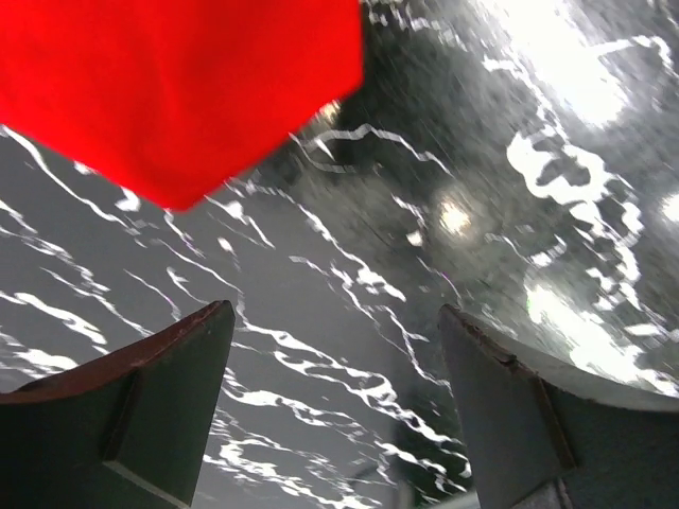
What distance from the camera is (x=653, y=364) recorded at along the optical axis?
0.216 metres

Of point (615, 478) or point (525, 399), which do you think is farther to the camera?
point (525, 399)

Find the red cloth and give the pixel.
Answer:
(180, 85)

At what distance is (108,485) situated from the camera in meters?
0.073

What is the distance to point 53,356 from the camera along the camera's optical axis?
27.1cm

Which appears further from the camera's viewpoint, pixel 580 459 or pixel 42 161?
pixel 42 161

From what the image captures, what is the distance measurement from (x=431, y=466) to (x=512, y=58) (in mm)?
271

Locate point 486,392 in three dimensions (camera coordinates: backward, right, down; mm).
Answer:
(-103, 36, 34)

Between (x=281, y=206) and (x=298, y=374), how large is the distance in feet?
0.382

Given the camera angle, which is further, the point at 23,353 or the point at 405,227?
the point at 23,353

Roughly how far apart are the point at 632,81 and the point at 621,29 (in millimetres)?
18

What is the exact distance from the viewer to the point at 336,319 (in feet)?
0.726

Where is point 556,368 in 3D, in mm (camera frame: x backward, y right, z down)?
(-88, 46, 24)

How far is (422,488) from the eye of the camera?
31.9cm

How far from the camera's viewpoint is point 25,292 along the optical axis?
0.236 m

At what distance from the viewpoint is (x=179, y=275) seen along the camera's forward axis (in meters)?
0.215

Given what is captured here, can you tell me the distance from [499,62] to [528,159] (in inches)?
1.55

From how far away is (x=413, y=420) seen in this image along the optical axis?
26.8 centimetres
